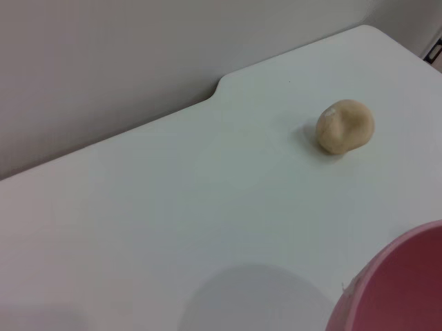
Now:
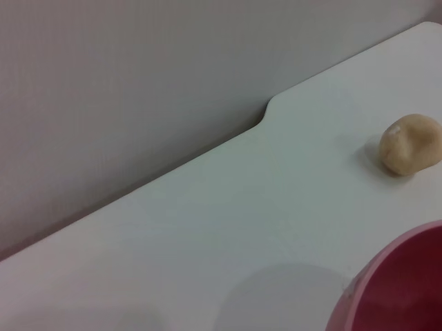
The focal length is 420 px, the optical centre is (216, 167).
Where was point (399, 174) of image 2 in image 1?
[332, 153]
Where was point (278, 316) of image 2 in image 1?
[217, 265]
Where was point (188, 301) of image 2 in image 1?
[134, 248]
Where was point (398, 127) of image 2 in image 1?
[333, 110]
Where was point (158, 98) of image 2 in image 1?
[115, 59]
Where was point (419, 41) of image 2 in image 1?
[358, 41]
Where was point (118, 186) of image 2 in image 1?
[68, 144]
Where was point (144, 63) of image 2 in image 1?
[105, 20]
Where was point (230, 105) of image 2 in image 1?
[183, 77]
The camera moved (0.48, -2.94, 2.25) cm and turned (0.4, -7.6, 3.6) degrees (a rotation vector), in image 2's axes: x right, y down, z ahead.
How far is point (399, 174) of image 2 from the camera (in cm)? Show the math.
In image 1: (332, 153)
Lens distortion: small
Without the rotation = (332, 153) rotated by (-0.4, 7.6, -3.6) degrees = (393, 146)
Shift in y = 146 - 174 = -28 px
Pixels from centre = 146 - 167 = -21 px
Depth = (focal length * move down - pixels from centre * move ahead) / shift = (420 * (-2.94) - (-21) * 2.25) / (-28) = (-1234.8 - (-47.25)) / (-28) = -1187.55 / (-28) = 42.4 cm
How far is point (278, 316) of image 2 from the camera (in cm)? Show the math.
In image 1: (217, 265)
Lens distortion: small
Without the rotation = (217, 265) rotated by (-0.4, 7.6, -3.6) degrees = (279, 267)
Shift in y = 267 - 316 = -49 px
Pixels from centre = 267 - 167 = 100 px
Depth = (focal length * move down - pixels from centre * move ahead) / shift = (420 * (-2.94) - 100 * 2.25) / (-49) = (-1234.8 - 225) / (-49) = -1459.8 / (-49) = 29.8 cm
